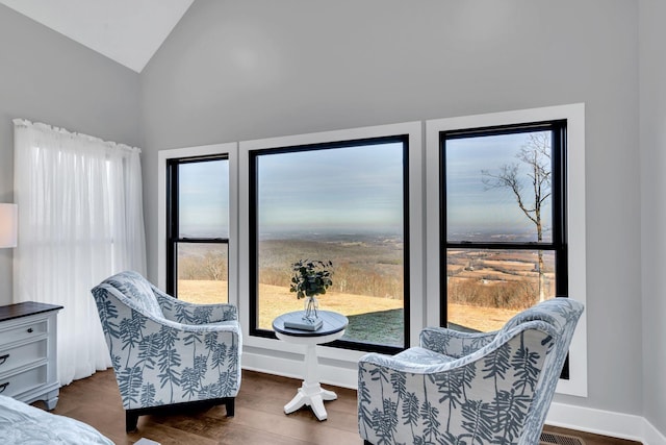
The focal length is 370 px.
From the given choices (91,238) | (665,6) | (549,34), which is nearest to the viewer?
(665,6)

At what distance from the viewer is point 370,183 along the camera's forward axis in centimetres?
304

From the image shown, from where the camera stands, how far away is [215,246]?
364cm

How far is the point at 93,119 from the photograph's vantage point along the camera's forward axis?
138 inches

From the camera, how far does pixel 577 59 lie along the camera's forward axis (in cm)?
240

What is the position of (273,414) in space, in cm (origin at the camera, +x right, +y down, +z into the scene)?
(-42, 133, 259)

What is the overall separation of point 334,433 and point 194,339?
42.3 inches

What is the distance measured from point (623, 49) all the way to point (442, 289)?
1904 mm

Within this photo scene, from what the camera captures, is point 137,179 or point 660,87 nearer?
point 660,87

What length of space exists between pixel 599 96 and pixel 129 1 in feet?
12.7

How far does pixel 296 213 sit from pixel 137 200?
5.64 feet

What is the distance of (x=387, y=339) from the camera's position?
9.82ft

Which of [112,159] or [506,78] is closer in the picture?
[506,78]

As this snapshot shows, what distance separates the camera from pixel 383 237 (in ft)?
9.84

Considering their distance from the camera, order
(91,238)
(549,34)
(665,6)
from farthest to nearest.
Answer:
(91,238), (549,34), (665,6)

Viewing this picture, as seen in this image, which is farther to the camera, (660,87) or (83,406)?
(83,406)

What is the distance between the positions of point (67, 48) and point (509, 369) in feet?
13.6

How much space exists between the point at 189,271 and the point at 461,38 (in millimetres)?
3208

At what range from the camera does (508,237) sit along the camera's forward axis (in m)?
2.62

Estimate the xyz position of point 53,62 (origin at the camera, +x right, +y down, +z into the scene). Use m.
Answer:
(-2.40, -1.38, 3.19)

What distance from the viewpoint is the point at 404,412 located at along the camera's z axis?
1790mm

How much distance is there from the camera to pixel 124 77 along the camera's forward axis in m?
3.82

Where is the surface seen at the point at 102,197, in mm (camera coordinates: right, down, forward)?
(-2133, -231, 3443)
